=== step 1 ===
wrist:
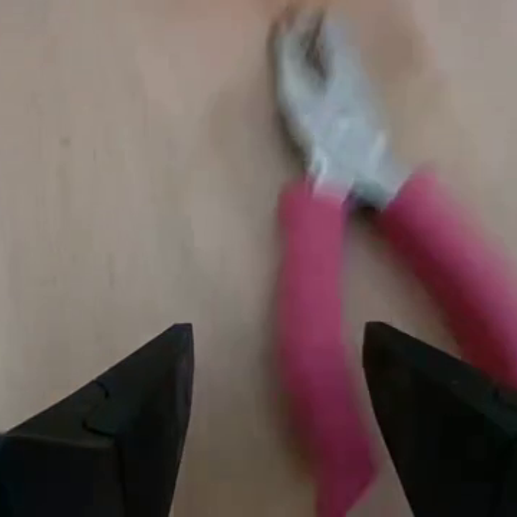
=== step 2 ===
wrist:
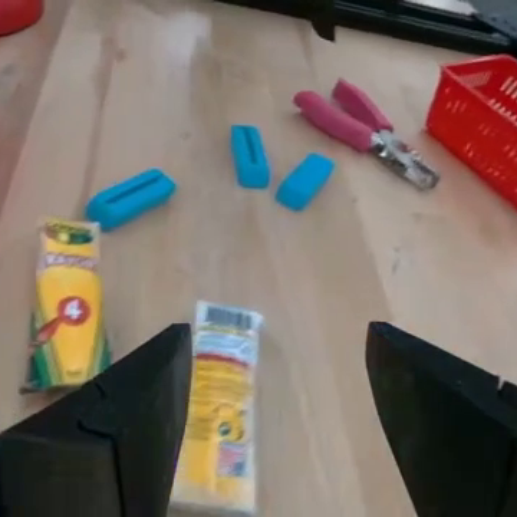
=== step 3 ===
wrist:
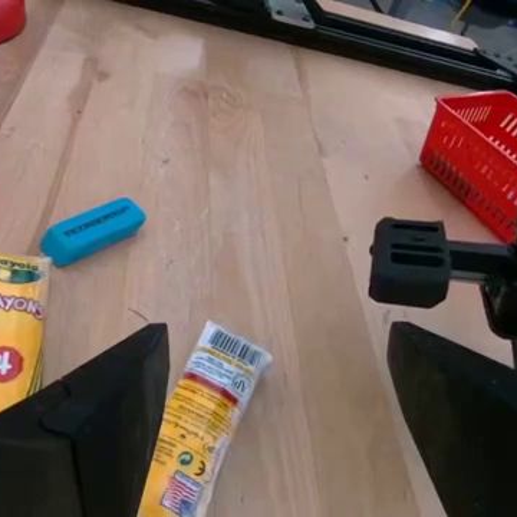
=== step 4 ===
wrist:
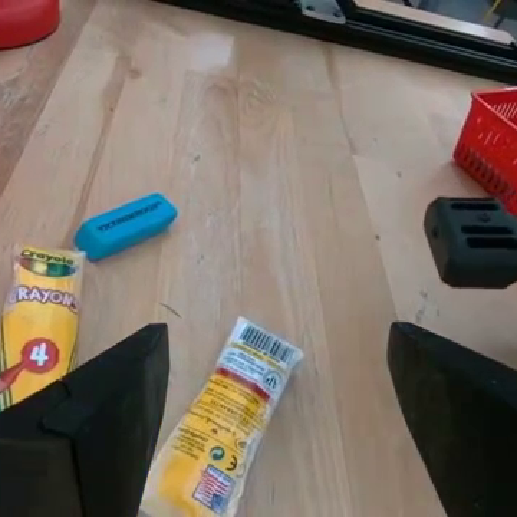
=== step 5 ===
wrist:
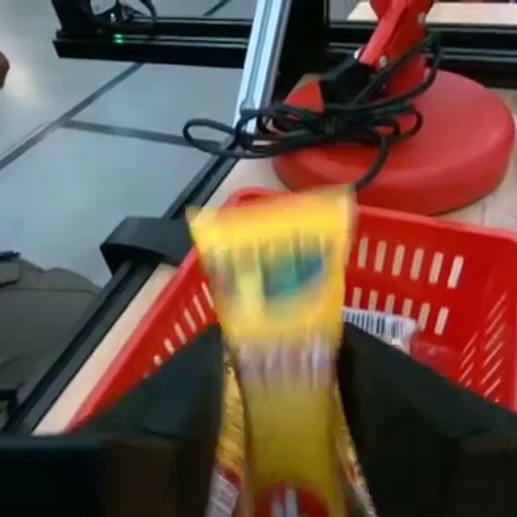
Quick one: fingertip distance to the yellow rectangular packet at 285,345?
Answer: 0.016 metres
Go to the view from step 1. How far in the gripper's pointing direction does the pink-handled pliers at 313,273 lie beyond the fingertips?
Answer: 0.012 metres
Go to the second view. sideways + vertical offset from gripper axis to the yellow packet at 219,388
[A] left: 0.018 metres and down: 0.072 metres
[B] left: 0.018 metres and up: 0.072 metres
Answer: [A] left: 0.018 metres and down: 0.072 metres
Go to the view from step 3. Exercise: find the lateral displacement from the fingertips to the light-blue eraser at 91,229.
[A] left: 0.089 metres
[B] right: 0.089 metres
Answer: [A] left: 0.089 metres
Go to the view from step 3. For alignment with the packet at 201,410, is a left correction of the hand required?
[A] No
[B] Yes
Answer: [B] Yes
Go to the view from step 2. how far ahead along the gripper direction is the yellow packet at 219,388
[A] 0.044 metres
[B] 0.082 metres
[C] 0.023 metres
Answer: [B] 0.082 metres
